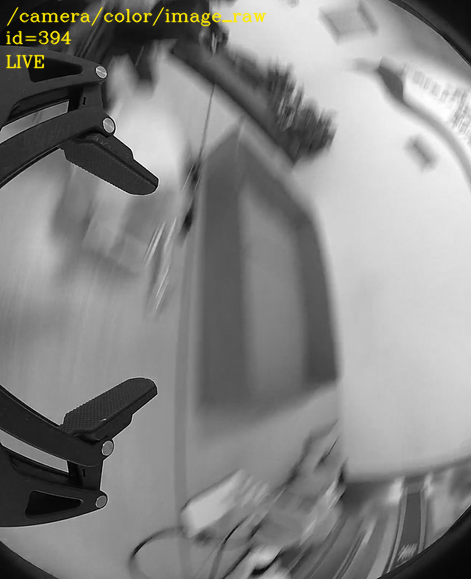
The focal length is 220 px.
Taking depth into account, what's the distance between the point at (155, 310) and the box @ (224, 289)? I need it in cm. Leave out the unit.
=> 7.7
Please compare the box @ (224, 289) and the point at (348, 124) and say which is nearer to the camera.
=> box @ (224, 289)
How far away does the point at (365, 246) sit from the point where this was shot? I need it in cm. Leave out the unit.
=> 84.4
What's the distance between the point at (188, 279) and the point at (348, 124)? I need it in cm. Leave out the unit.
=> 162.3
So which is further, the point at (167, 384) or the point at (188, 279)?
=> point at (188, 279)
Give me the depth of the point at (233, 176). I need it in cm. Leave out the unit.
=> 28.5
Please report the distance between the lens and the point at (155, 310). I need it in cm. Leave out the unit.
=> 21.3
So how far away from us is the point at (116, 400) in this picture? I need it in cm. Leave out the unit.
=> 8.0
